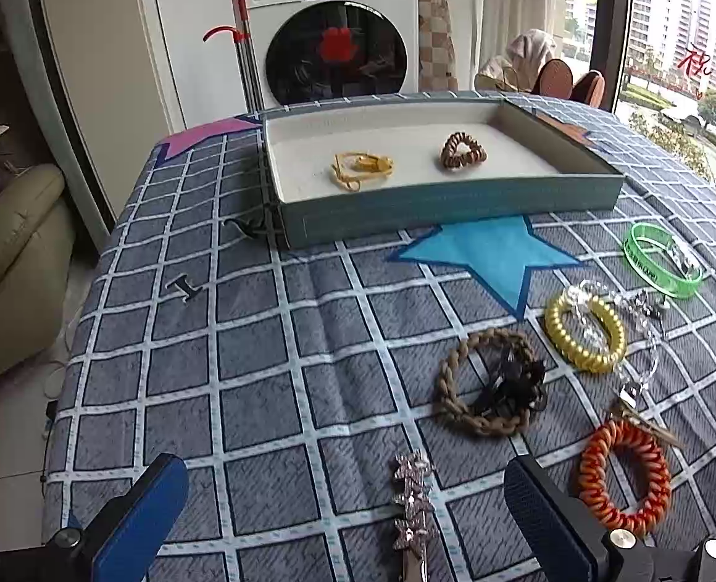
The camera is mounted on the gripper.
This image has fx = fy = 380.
The black clip located at (516, 389) lies at a distance from the shallow tray located at (452, 204) of about 0.141 m.
Seen from the camera, point (660, 354) lies at a depth of 0.171 m.
From where the picture was taken, point (420, 57) is about 1.269 m away.
The sparkly hair clip located at (412, 527) has a depth from the camera of 0.115 m.
